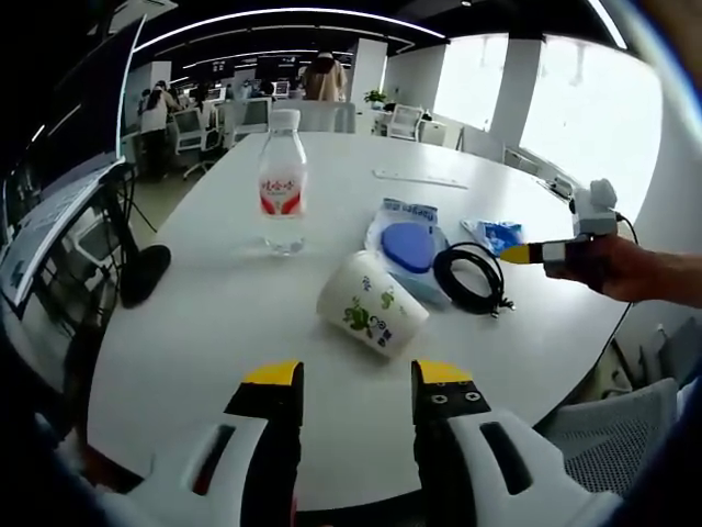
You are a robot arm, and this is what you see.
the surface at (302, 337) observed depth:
0.2 m
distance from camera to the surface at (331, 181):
0.5 m
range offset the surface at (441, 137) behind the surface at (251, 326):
2.8 m
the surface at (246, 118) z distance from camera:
1.9 m
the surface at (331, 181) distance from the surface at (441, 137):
3.3 m
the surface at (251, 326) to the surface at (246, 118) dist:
2.6 m
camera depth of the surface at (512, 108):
2.0 m
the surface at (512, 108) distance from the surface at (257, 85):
3.5 m
